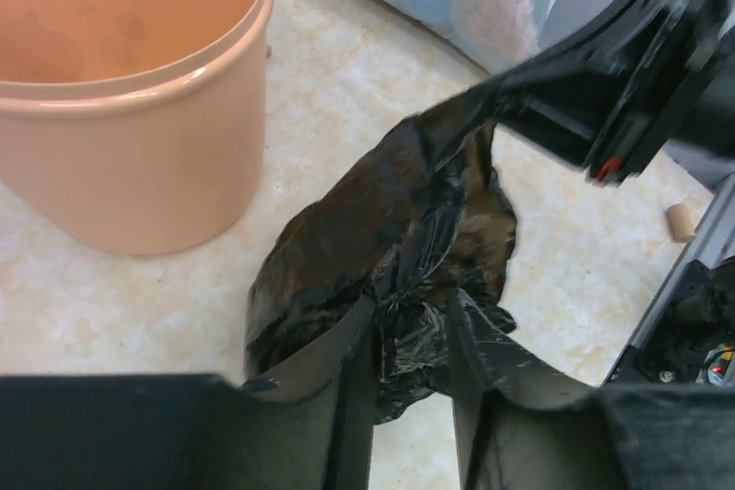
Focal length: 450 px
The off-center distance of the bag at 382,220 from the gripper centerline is 0.015 meters left.
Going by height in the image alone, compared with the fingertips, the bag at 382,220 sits higher.
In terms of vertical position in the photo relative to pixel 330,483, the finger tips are further up.
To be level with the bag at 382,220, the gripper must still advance 0.066 meters.
